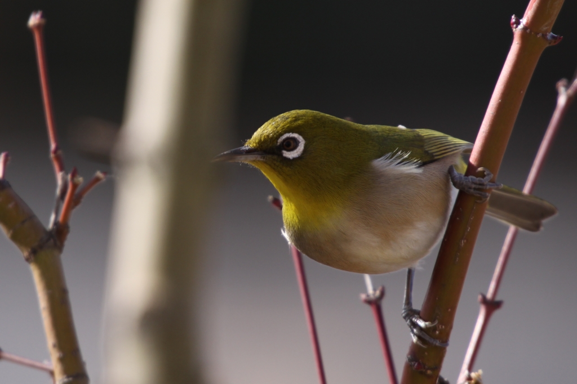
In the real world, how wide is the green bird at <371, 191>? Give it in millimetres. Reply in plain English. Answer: Side to side, the width of the green bird at <371, 191> is about 43 millimetres.
